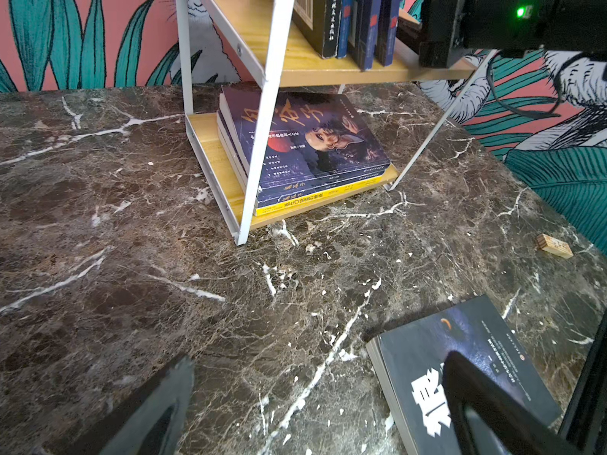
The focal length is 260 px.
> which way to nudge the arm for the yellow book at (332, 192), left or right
right
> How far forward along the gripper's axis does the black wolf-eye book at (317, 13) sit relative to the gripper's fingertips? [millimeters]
162 mm
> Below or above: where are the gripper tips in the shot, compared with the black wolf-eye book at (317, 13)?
below
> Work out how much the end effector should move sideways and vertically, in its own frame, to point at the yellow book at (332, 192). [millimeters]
right: 28 mm, down: 44 mm
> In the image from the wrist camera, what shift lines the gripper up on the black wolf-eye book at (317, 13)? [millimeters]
right: 4 mm, up: 128 mm
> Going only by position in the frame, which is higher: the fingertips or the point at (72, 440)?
the fingertips
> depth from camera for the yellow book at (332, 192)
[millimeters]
362 mm
